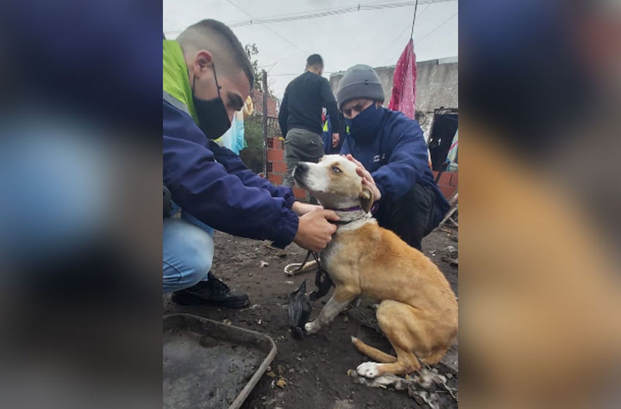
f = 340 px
Does a 100 centimetres opening suffice to grasp the man in blue jacket at pixel (217, 169) across its width?
yes
Depth of the black face mask at pixel (212, 113) from the viewer? Answer in cm. A rough figure will do.
Judging by eye, the black face mask at pixel (212, 113) is 96 centimetres from the camera.
How far should the jaws open to grab the black shoe at pixel (211, 294)? Answer in cm. A rough figure will do.
The black shoe at pixel (211, 294) is roughly 12 centimetres across.
What's the depth of the man in blue jacket at pixel (217, 169) in this frame? Answer in cm. A rough figure will do.
The photo places the man in blue jacket at pixel (217, 169) at a depth of 95 centimetres.
Depth estimate for the black plastic bag at pixel (299, 310), please. Answer in cm. A rough figure will do.
The black plastic bag at pixel (299, 310) is at a depth of 127 centimetres.
Okay, and how long is the black shoe at pixel (211, 294)? Answer in cm. A rough figure will do.
The length of the black shoe at pixel (211, 294) is about 31 centimetres.
